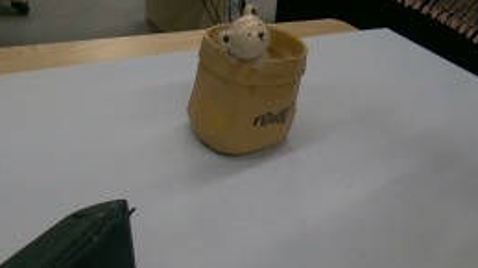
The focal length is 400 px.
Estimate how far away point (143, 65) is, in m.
0.389
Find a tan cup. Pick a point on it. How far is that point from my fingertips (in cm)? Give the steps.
Where the fingertips would meet: pixel (318, 215), depth ≈ 11.4 cm
Tan cup: pixel (242, 100), depth ≈ 27.8 cm
Forward = object depth - fingertip depth = 27.8 - 11.4 = 16.4 cm
Right of the fingertips ≈ -3.9 cm
Down from the fingertips ≈ -6.8 cm
Straight-line distance = sqrt(forward^2 + right^2 + down^2) = sqrt(16.4^2 + (-3.9)^2 + (-6.8)^2) = 18.2 cm
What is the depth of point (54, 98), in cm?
32.0
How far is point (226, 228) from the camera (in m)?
0.252
